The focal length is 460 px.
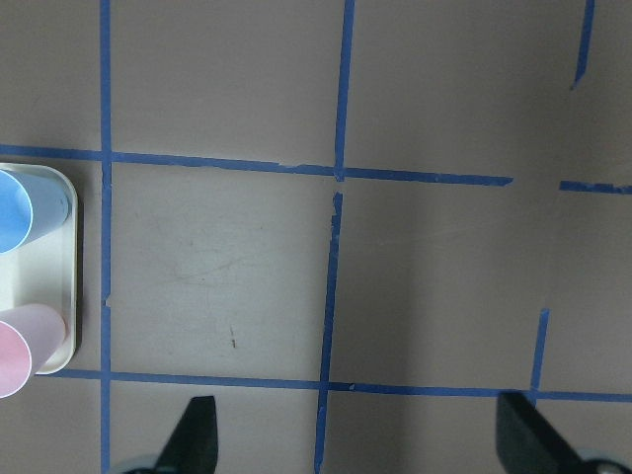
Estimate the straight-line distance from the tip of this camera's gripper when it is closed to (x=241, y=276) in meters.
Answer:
0.348

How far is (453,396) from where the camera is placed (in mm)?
523

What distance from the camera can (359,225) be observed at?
1.609 ft

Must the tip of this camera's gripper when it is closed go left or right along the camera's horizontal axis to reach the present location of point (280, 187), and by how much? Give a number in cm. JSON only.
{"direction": "left", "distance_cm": 5.2}

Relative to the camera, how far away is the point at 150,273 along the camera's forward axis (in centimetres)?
49.1

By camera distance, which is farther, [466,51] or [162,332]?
[162,332]

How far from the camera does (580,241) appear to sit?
50.1cm

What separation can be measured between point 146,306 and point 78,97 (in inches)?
8.91

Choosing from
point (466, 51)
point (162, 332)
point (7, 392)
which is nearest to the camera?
point (7, 392)

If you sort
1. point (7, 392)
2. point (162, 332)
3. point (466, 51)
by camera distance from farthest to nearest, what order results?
1. point (162, 332)
2. point (466, 51)
3. point (7, 392)

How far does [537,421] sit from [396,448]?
17.75 inches

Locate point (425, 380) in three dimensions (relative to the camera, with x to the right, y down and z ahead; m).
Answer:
(0.120, 0.161, 0.519)

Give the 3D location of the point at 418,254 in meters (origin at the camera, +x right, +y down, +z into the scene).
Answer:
(0.108, 0.017, 0.497)

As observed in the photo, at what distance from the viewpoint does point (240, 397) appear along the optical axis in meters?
0.515

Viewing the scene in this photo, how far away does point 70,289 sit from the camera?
487mm

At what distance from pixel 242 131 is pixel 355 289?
206 mm

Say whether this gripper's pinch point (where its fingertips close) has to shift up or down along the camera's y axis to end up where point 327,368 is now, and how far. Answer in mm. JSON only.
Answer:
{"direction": "down", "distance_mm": 88}

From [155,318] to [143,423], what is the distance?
124 millimetres

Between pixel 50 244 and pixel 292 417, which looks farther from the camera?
pixel 292 417

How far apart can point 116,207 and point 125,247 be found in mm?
43

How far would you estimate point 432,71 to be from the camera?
18.47 inches

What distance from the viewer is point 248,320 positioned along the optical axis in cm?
50.2

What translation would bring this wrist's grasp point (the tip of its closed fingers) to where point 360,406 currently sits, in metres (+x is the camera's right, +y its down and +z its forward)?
(0.035, 0.133, 0.361)

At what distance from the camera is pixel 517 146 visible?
1.585 ft

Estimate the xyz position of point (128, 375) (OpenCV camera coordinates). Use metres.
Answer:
(-0.210, 0.152, 0.507)

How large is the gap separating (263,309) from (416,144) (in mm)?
241
